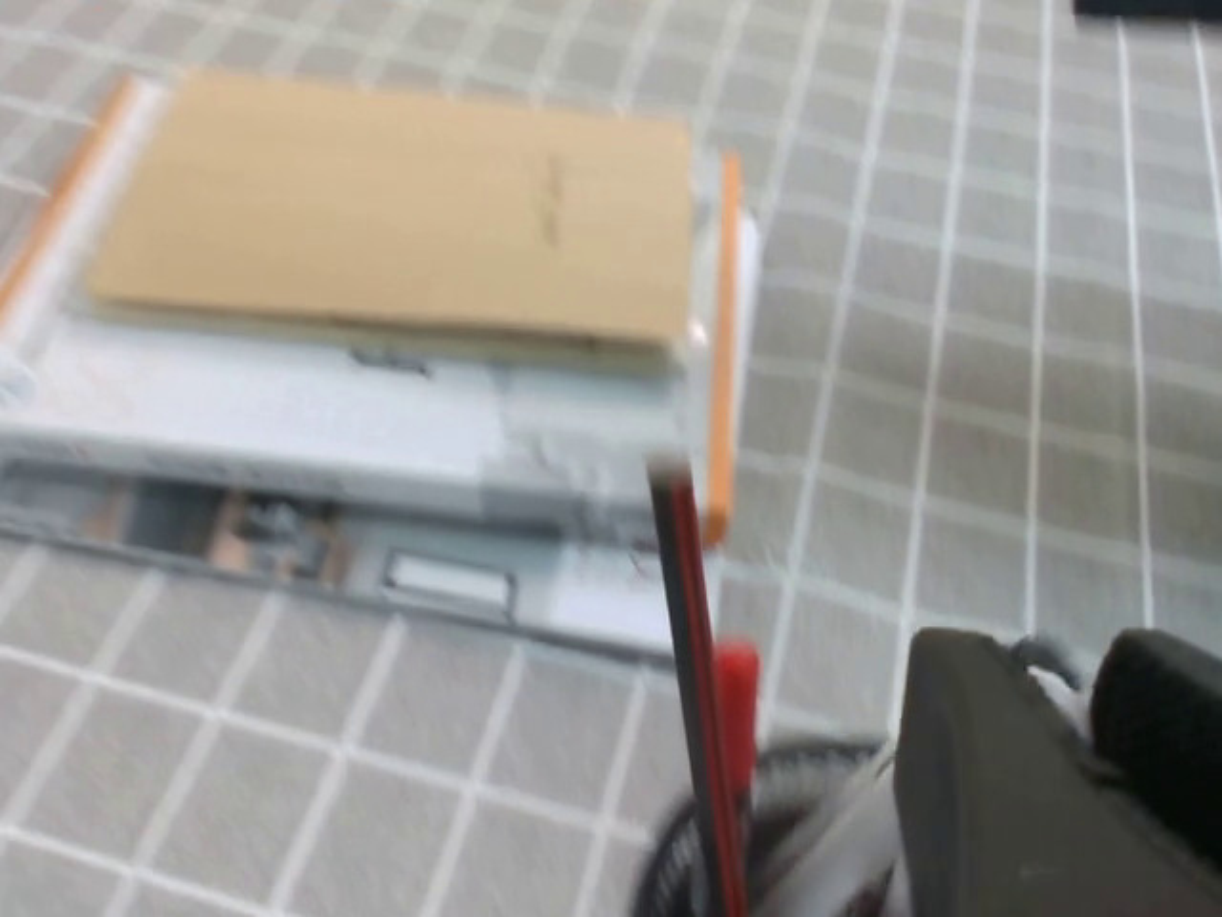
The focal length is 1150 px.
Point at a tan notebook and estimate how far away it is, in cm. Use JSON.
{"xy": [281, 201], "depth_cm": 42.6}
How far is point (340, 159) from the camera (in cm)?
44.3
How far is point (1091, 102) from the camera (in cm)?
56.1
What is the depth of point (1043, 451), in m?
0.424
